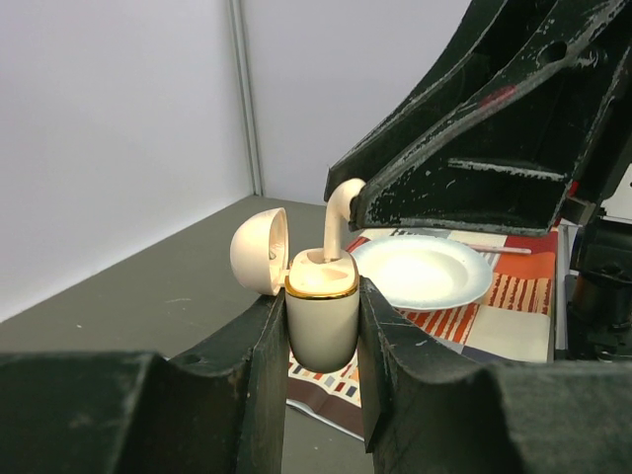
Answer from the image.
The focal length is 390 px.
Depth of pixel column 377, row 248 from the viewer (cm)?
63 centimetres.
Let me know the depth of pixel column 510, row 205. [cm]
Somewhere near 15 centimetres.
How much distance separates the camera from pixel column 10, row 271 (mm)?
I'd estimate 592 millimetres.
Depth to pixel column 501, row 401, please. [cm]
It's 3 centimetres away.
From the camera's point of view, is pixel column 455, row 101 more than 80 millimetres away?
yes
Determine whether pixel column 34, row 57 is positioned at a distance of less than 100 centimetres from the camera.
yes
